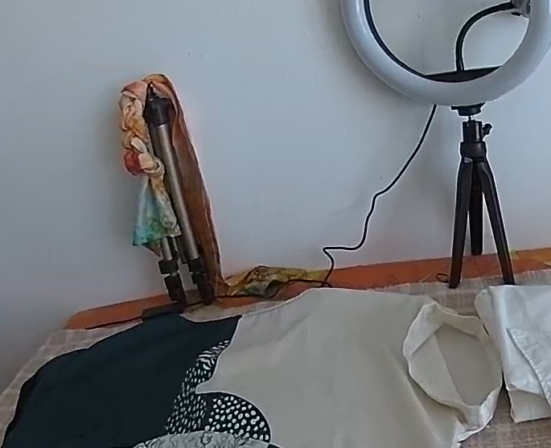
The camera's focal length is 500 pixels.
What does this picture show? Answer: A dark and cream garment with patterned sections lies spread on a cloth-covered surface, with a ring light on a small tripod and a folded tripod draped with a colorful scarf standing against a pale wall behind it.
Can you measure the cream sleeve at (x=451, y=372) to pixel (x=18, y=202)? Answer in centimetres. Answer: 74.8 cm
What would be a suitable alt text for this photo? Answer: Clothing laid out on a table in front of a ring light and a scarf-draped tripod.
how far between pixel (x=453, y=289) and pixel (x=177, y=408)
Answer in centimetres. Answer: 35.9 cm
